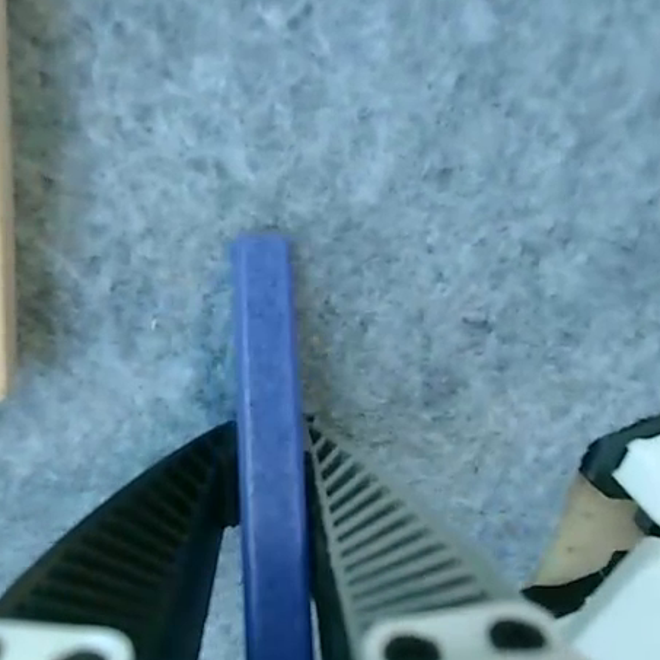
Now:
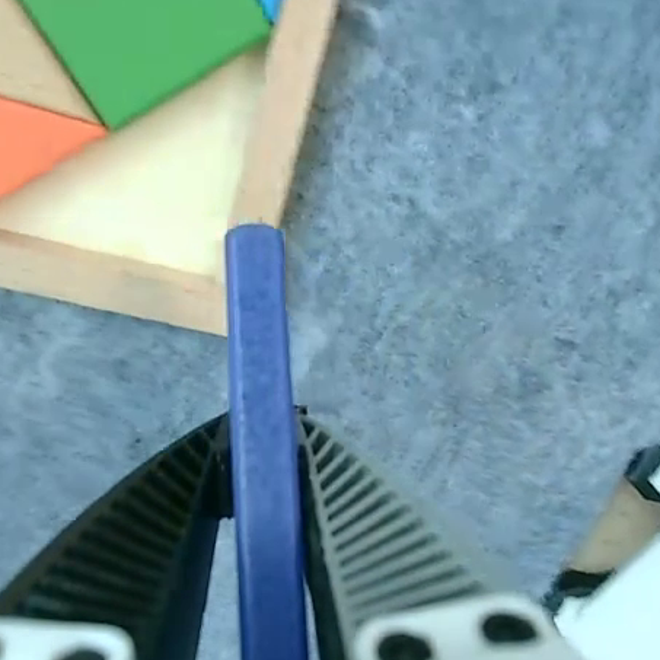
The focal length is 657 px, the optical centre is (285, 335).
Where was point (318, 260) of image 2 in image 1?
[100, 270]
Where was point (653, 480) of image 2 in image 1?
[617, 475]
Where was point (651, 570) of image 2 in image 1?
[629, 612]
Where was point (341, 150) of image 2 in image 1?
[95, 105]
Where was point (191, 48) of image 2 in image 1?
out of view
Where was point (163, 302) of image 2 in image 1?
out of view
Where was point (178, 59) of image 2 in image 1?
out of view
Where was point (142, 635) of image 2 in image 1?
on the gripper
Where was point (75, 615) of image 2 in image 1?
on the gripper
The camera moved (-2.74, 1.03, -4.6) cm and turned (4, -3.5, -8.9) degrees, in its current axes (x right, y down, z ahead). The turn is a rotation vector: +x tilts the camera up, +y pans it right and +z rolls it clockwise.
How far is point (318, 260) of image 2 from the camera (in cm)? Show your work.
In image 1: (100, 270)
Lens distortion: small
With the camera's turn undone = (100, 270) rotated by (-4, 3.5, 8.9) degrees = (152, 292)
Parallax in x = 152 − 318 = -166 px
Pixels from centre = 152 − 285 = -133 px
Depth = (focal length × move right − pixels from centre × move ahead) / parallax = (657 × (-2.74) − (-133) × (-4.6)) / (-166) = (-1800.18 − 611.8) / (-166) = -2411.98 / (-166) = 14.5 cm
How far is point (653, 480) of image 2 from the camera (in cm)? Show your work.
In image 1: (617, 475)
Lens distortion: small
With the camera's turn undone = (617, 475) rotated by (-4, 3.5, 8.9) degrees = (645, 585)
Parallax in y = 585 − 480 = 105 px
Pixels from centre = 585 − 335 = 250 px
Depth = (focal length × move down − pixels from centre × move ahead) / parallax = (657 × 1.03 − 250 × (-4.6)) / 105 = (676.71 − (-1150)) / 105 = 1826.71 / 105 = 17.4 cm
